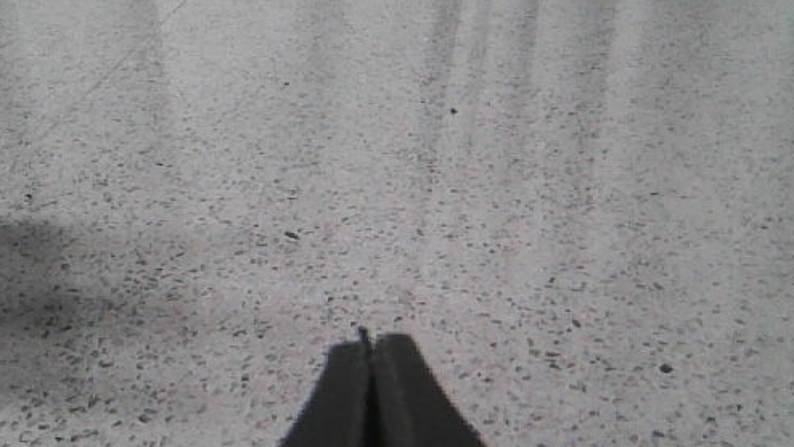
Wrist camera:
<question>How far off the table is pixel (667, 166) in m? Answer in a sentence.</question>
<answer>It's 0.000 m up.</answer>
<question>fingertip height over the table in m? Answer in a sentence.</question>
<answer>The tips are 0.066 m up.</answer>
